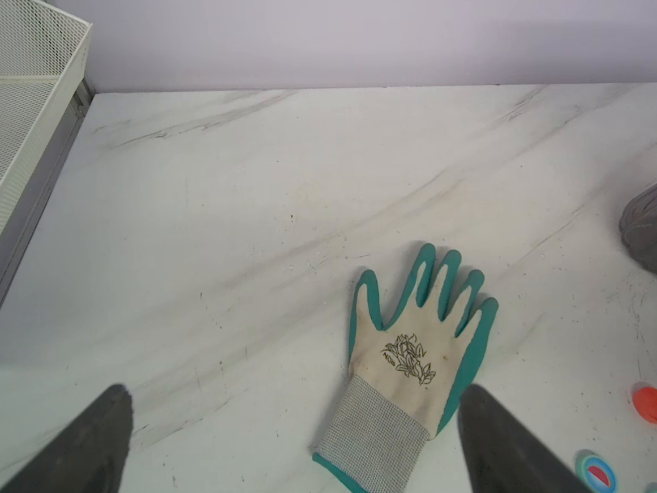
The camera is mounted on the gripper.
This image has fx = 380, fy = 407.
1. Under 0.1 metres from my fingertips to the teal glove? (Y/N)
N.
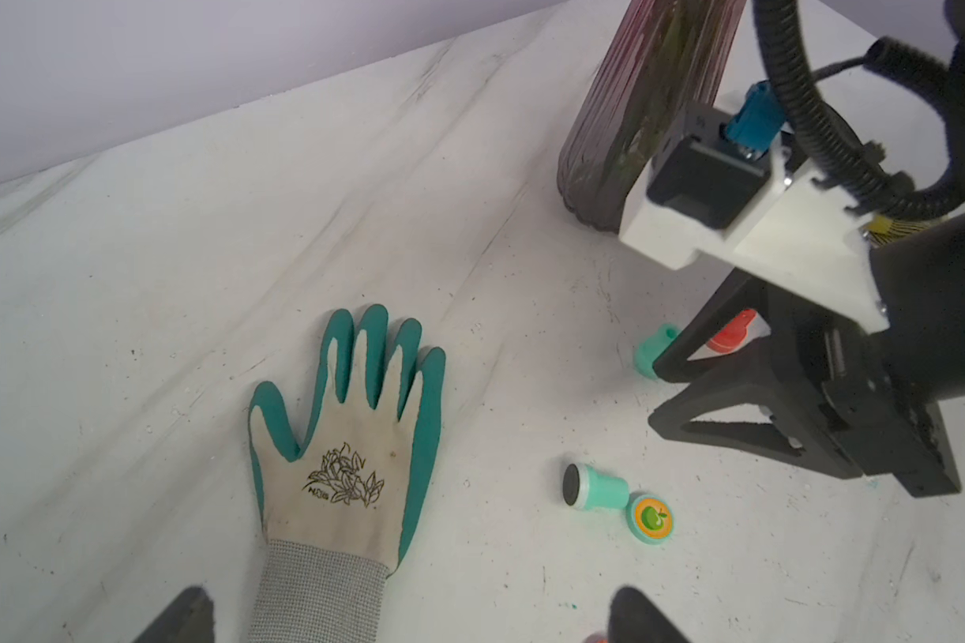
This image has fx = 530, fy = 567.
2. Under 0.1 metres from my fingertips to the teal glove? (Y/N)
N.
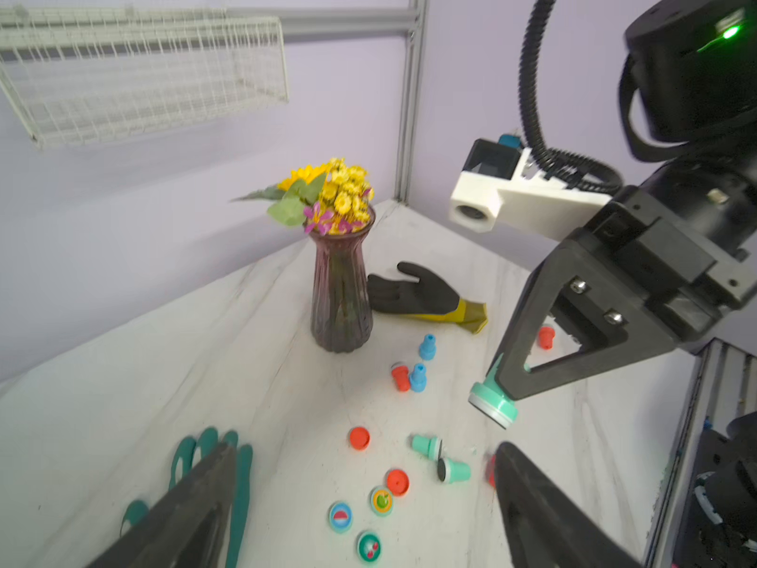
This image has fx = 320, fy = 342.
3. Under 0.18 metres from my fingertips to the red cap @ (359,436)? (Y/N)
N.
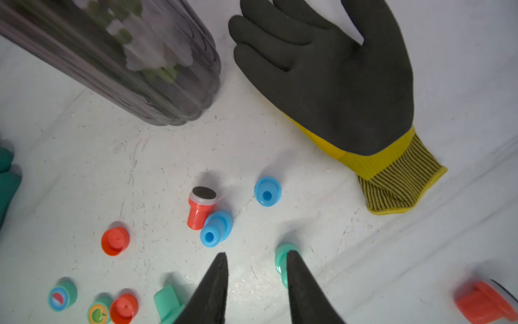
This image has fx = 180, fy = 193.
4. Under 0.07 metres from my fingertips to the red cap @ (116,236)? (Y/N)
N.
